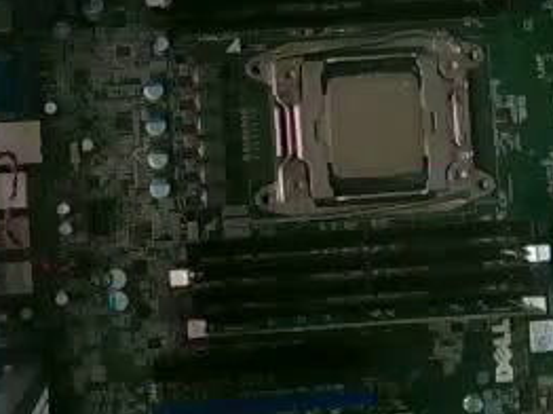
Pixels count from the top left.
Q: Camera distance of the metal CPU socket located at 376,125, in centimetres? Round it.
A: 36cm or so.
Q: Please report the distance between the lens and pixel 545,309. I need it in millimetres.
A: 378mm.
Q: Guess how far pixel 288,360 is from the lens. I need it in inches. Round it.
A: Roughly 14in from the viewpoint.
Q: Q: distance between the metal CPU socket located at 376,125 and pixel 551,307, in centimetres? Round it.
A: I get 11cm.
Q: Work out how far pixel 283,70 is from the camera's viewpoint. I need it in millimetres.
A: The camera is 355mm from pixel 283,70.
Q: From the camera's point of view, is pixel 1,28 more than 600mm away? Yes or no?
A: No.
